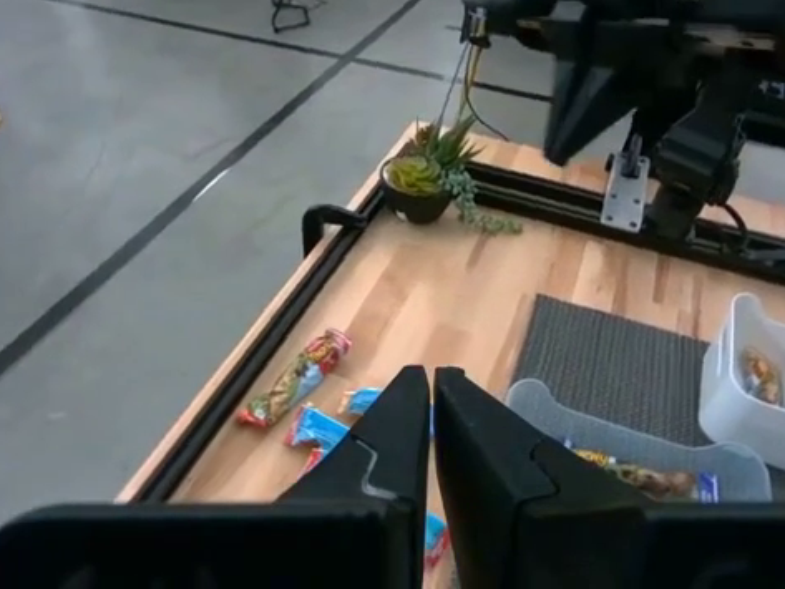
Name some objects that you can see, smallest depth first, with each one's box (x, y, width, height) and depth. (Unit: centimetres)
- gray plastic bin: [506, 378, 266, 125]; 41.0 cm
- colorful snack bag: [285, 405, 64, 45]; 47.6 cm
- colorful snack bag: [237, 329, 115, 99]; 52.7 cm
- colorful snack bag: [742, 348, 40, 57]; 52.8 cm
- potted succulent plant: [382, 116, 139, 118]; 66.9 cm

